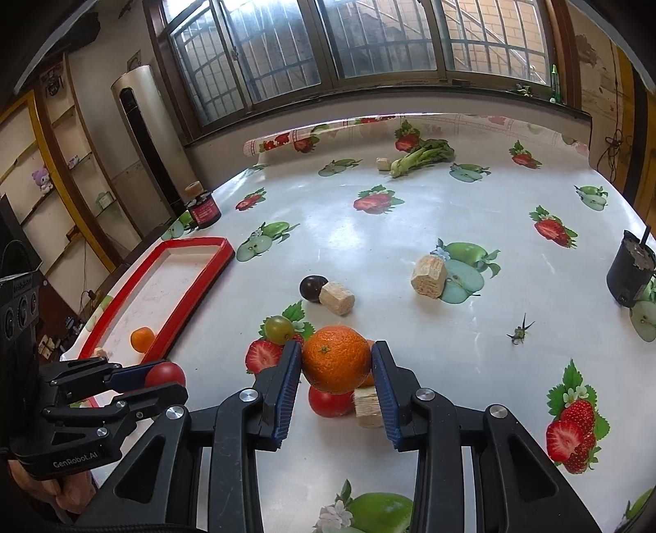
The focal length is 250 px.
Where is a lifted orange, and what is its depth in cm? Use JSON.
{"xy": [336, 359], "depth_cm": 11.5}
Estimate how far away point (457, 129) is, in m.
0.428
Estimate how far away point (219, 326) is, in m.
0.256
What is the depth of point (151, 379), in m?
0.134
